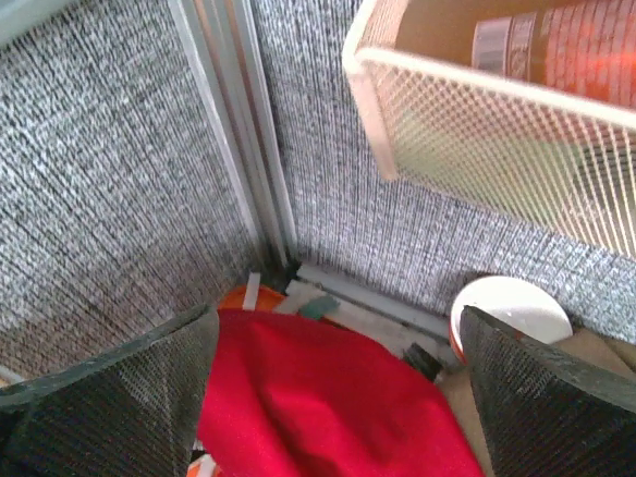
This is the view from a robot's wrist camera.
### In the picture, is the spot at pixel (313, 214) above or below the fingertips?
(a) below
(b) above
(b) above

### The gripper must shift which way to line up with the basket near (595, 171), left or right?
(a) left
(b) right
(b) right

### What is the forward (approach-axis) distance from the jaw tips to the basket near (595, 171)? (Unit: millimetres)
15 millimetres

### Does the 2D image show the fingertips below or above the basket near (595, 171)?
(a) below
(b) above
(a) below

